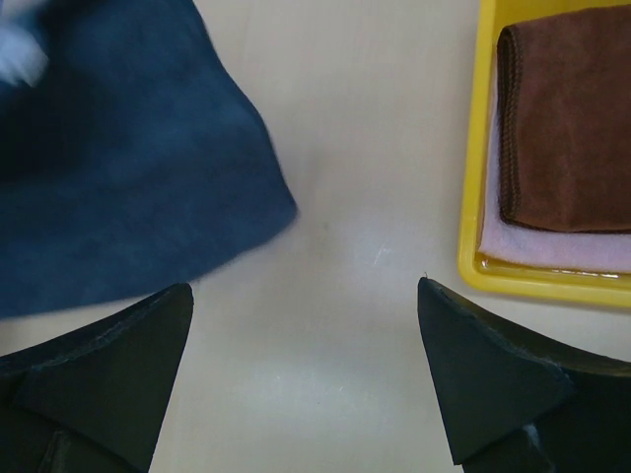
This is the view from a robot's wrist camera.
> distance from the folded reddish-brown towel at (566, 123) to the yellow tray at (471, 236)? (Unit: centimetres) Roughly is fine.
approximately 11 centimetres
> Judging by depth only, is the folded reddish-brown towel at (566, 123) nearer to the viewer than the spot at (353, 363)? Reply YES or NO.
YES
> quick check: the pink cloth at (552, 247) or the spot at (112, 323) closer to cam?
the spot at (112, 323)
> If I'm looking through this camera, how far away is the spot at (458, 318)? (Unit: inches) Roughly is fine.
approximately 4 inches
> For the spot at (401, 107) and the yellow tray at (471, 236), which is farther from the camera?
the spot at (401, 107)
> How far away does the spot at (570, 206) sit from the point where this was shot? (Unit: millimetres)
approximately 275 millimetres
